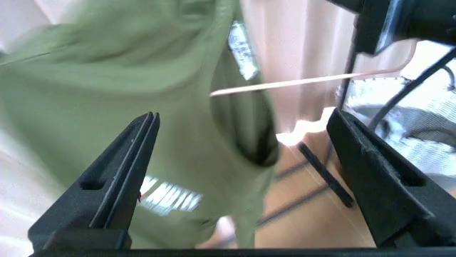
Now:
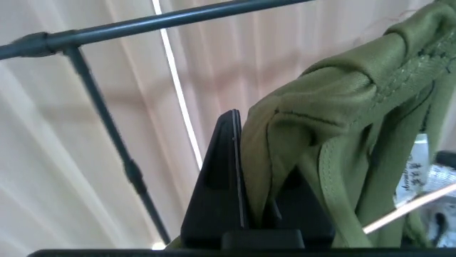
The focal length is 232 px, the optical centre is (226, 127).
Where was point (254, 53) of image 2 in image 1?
out of view
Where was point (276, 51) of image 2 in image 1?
out of view
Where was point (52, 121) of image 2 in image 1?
out of view
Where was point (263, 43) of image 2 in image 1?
out of view
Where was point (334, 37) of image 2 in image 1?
out of view
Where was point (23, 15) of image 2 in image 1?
out of view
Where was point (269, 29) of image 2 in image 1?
out of view
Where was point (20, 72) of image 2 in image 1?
out of view
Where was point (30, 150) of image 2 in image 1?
out of view
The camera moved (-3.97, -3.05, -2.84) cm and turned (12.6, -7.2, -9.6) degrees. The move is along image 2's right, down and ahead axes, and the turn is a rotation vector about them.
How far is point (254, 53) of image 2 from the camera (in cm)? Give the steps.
Match in image 1: out of view, so can't triangulate
Depth by eye ≈ 70.3 cm
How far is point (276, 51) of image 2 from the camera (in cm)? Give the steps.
Match in image 1: out of view, so can't triangulate
Depth by eye ≈ 71.9 cm
